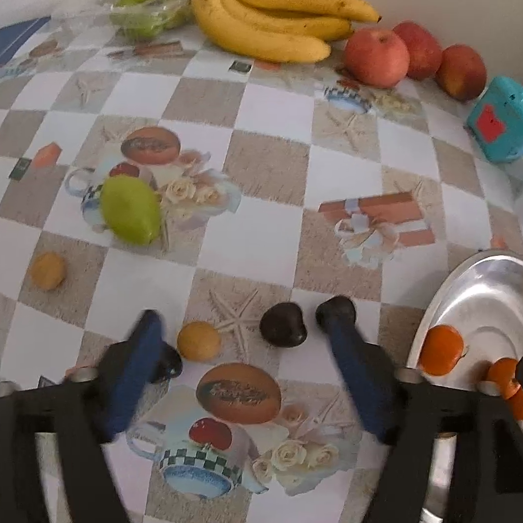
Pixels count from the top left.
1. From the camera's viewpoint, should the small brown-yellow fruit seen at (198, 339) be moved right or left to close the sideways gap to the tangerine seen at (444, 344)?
right
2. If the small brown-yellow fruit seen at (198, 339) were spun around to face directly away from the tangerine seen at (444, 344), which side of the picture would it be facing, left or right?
left
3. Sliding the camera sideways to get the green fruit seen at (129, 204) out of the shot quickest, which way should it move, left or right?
right
